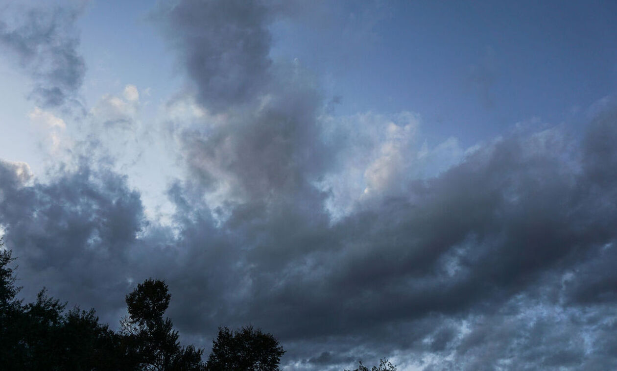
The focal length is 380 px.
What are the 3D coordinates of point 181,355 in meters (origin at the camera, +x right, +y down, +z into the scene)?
(-18.68, 24.90, 56.19)

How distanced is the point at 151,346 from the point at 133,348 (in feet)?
7.59

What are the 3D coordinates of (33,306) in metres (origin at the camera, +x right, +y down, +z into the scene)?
(-28.77, 12.63, 39.94)

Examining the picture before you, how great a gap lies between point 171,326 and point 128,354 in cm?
661

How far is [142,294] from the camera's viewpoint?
60.2m

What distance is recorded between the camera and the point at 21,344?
116ft

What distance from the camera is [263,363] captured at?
6538 centimetres

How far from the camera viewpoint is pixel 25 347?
1395 inches

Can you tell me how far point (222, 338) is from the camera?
6806 centimetres

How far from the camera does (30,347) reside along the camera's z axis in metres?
36.6

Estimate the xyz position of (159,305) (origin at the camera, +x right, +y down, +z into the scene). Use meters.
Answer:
(-23.32, 18.76, 59.78)

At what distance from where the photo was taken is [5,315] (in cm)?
3516

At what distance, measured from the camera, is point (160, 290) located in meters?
61.1

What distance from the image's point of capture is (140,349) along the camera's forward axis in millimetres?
54219

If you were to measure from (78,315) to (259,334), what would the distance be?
1228 inches

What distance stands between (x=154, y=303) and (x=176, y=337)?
676cm
